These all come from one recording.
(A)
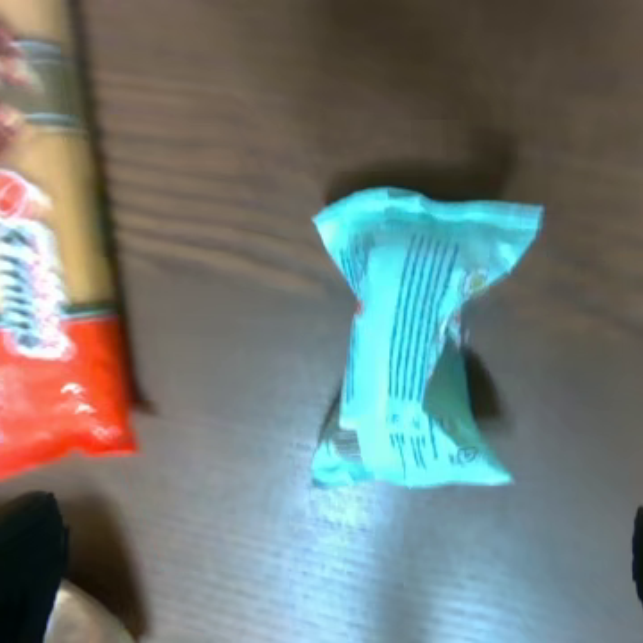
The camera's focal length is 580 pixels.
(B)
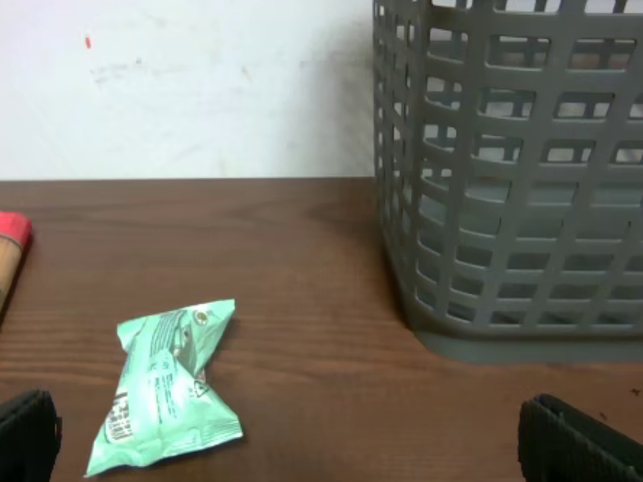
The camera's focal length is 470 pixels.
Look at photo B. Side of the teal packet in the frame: left.
